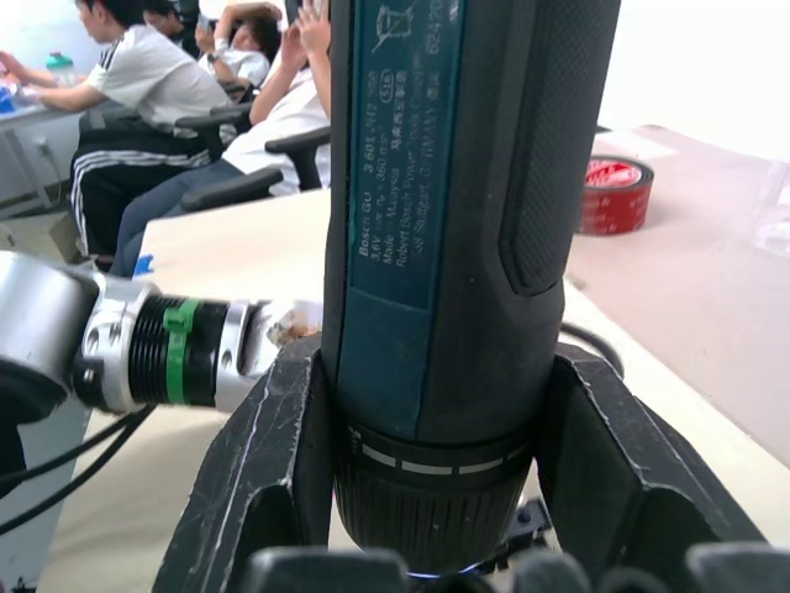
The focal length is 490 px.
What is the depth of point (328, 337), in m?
0.074
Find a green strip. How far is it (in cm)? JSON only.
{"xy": [179, 320], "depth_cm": 24.2}
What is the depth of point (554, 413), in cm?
7.9
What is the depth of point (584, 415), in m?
0.069
